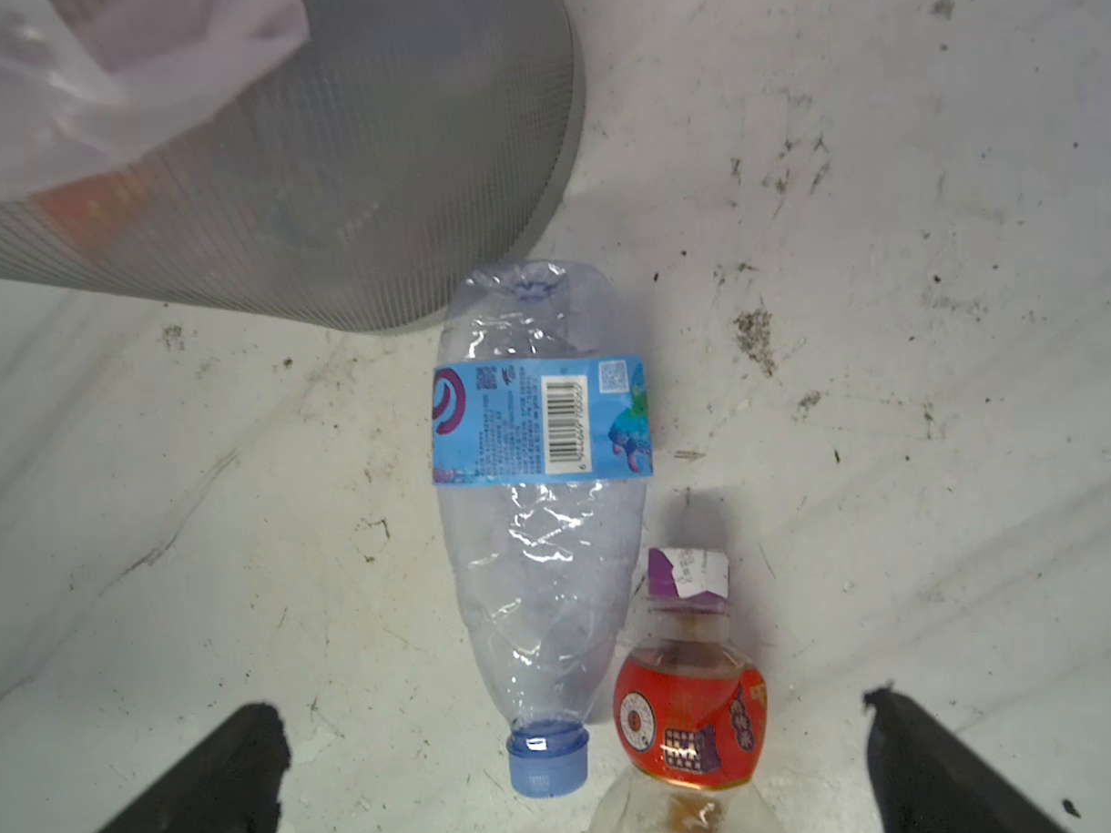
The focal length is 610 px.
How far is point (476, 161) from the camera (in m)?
0.239
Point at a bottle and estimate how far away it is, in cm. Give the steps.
Position in the image: (537, 383)
Edge pixels: (443, 528), (640, 528)
Size in pixels = 640 − 443 = 197 px
Actual size ≈ 7.9 cm
Distance from the camera = focal length × actual size / size in pixels = 610 × 7.9 / 197 = 24.5 cm
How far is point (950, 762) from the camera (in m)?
0.075
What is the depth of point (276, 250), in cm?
19.3
